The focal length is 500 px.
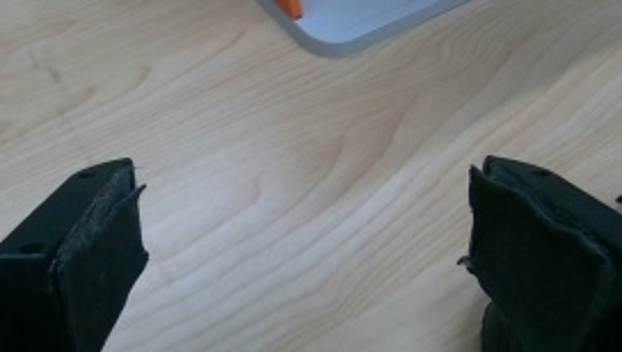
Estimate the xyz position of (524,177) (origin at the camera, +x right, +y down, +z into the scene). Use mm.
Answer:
(41, 0, 99)

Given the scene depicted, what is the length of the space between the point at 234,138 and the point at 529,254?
0.193 m

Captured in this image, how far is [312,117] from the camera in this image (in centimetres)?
27.7

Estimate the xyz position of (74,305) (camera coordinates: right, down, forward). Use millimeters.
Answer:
(-36, 20, 72)

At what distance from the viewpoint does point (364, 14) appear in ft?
1.048

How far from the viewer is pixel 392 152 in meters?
0.271

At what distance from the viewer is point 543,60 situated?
329 millimetres

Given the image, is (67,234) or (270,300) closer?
(67,234)

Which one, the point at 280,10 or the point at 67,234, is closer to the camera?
the point at 67,234

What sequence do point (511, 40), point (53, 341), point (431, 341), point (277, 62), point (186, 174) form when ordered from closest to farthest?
point (53, 341)
point (431, 341)
point (186, 174)
point (277, 62)
point (511, 40)

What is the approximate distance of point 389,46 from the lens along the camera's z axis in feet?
1.044

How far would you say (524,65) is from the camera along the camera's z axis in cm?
32.5

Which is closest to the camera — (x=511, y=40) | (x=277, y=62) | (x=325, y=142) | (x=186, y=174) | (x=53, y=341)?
(x=53, y=341)

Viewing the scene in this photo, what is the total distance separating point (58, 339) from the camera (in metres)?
0.070

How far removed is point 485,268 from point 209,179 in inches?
6.63

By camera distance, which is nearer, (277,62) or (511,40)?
(277,62)

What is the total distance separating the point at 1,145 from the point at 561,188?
0.821 feet

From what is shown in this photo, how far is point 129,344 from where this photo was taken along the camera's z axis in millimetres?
195

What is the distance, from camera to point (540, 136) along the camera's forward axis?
292 mm

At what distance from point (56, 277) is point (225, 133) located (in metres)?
0.199

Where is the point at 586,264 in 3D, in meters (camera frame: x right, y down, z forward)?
(0.041, 0.013, 0.076)

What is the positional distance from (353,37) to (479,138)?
0.310ft

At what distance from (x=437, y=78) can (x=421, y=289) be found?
138 mm
